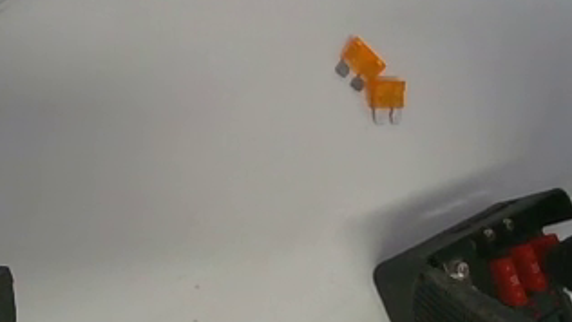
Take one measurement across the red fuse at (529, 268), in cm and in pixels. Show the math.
Real size ≈ 1.9 cm
Edges: (521, 247), (538, 292)
Size in the image = sqrt((538 - 521)^2 + (292 - 247)^2) = 48 px
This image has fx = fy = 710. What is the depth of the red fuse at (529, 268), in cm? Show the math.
Distance = focal length * real size / size in the image = 710 * 1.9 / 48 = 28.1 cm
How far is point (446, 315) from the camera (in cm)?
13.0
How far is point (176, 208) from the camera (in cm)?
26.5
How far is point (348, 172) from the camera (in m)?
0.298
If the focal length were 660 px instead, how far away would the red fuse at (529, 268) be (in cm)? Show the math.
Distance = focal length * real size / size in the image = 660 * 1.9 / 48 = 26.1 cm
